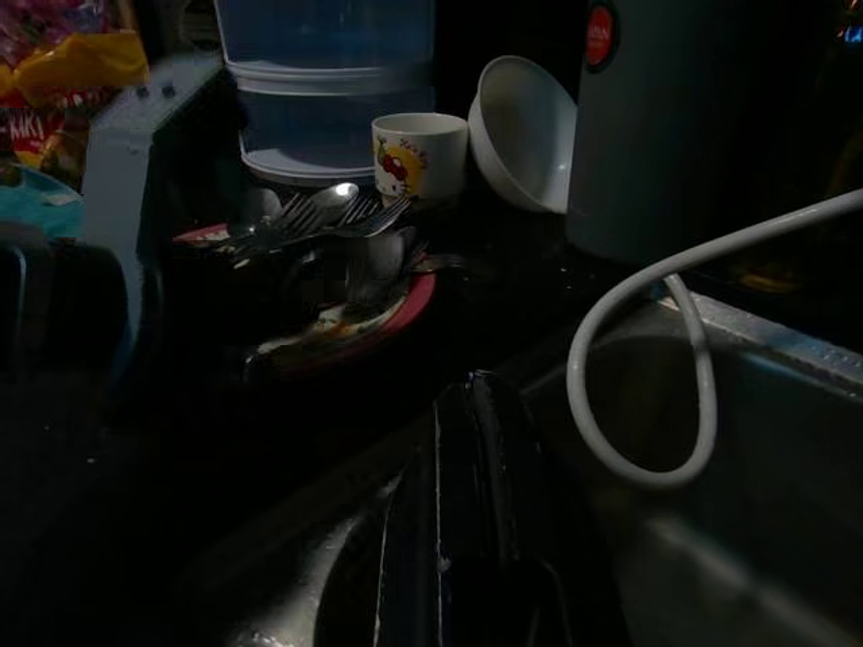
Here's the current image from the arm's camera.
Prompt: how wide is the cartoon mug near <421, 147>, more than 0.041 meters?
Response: yes

